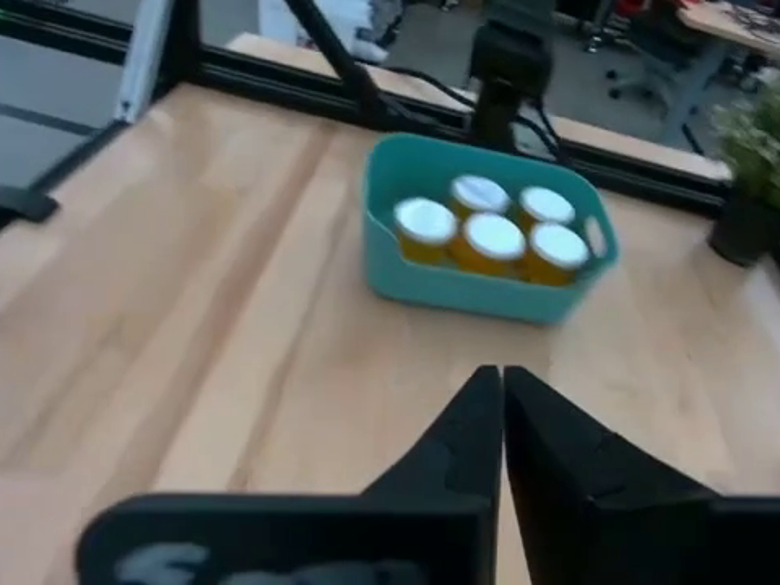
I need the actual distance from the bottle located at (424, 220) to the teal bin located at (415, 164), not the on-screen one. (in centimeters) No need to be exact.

About 10 cm.

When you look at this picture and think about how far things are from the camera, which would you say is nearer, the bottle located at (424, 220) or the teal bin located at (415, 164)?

The bottle.

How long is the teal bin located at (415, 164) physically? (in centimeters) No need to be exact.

About 22 cm.

